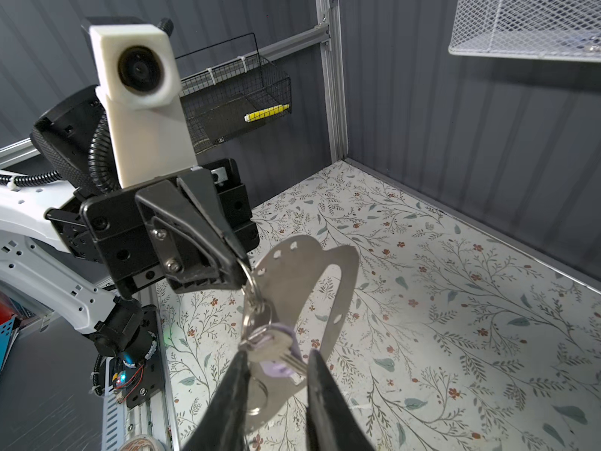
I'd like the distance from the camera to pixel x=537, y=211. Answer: ~52.9cm
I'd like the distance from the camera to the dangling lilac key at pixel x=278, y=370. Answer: ~10.8cm
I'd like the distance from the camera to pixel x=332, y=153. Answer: ~96.0cm
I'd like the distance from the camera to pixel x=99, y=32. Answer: ~10.6cm
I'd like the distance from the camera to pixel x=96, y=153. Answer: ~15.3cm
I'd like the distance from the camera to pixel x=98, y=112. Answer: ~17.6cm
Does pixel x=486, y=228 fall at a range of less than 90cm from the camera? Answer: yep
